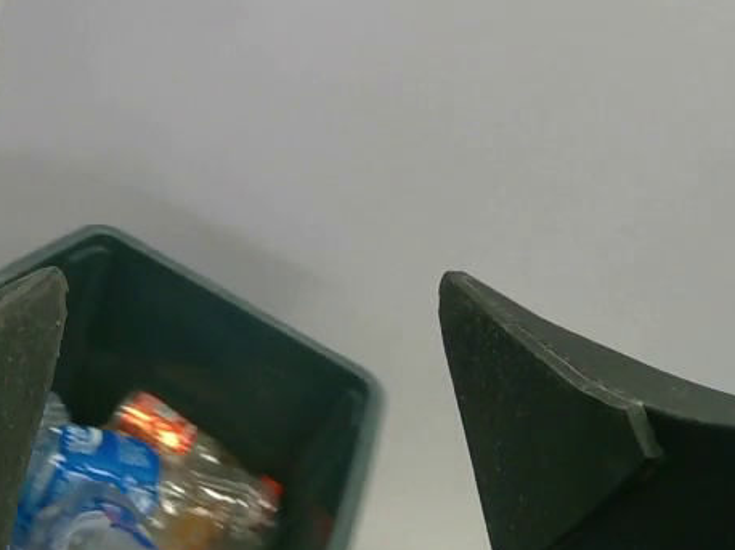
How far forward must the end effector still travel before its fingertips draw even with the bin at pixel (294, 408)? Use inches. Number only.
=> 4.7
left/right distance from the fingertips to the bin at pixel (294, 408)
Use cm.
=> right: 1.9
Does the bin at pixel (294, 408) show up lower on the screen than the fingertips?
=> yes
